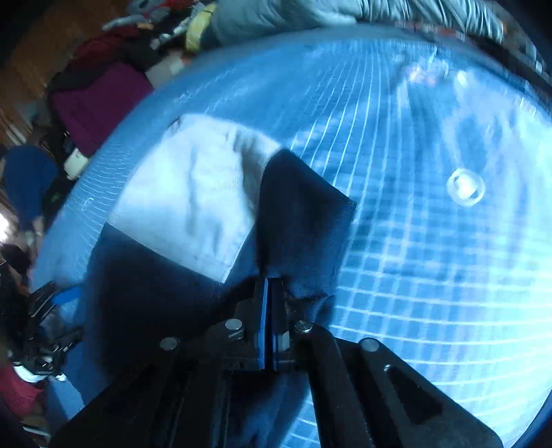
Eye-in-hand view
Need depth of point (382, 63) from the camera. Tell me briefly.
Approximately 24.1 centimetres.
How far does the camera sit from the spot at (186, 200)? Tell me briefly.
15.7 centimetres or so.
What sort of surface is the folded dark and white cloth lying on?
A shiny blue sheet
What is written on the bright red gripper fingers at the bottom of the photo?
The gripper fingers are black, not red, and no writing is visible on them.
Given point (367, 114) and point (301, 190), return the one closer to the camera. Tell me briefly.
That would be point (301, 190).
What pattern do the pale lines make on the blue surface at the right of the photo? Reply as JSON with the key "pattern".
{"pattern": "grid"}
